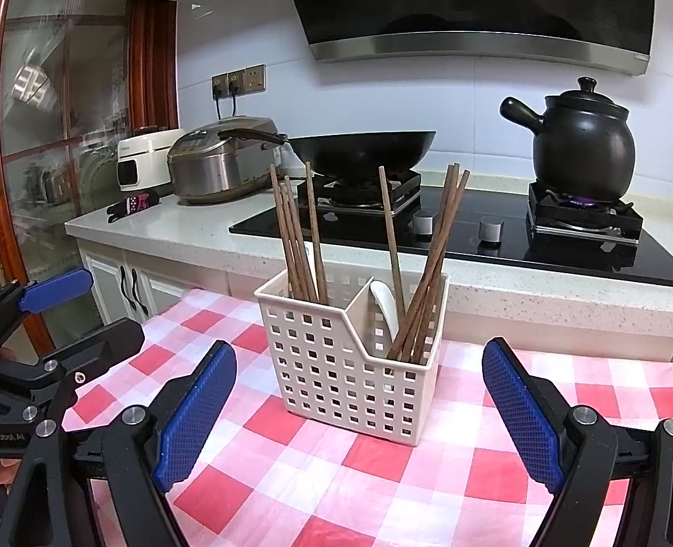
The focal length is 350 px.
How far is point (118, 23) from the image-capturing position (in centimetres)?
94.3

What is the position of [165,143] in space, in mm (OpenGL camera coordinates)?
(-583, 425, -1001)

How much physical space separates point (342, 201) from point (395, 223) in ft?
0.447

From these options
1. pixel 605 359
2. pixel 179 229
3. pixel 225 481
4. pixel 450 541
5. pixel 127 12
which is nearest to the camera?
pixel 450 541

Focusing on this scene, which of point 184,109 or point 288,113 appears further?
point 184,109

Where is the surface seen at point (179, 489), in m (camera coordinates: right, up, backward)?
(-0.147, -0.199, -0.249)

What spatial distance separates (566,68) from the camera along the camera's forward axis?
625 mm

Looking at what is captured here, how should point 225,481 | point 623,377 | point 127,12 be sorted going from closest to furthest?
point 225,481 → point 623,377 → point 127,12

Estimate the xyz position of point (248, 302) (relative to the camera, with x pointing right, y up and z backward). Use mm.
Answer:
(-150, -49, -576)

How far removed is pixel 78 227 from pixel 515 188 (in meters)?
1.282

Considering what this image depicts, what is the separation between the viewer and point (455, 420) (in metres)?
0.314

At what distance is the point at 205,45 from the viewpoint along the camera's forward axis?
1.060m

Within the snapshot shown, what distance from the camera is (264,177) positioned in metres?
0.938

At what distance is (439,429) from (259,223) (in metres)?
0.473

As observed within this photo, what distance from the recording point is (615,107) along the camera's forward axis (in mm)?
385

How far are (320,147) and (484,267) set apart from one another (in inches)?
14.43

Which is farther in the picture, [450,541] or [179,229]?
[179,229]

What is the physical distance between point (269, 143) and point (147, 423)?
0.932m

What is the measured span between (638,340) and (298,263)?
43.0 cm

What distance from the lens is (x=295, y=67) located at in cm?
95.6

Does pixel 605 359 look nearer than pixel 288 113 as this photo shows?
Yes

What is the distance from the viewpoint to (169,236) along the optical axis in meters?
0.629

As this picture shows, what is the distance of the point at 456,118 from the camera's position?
0.824 metres
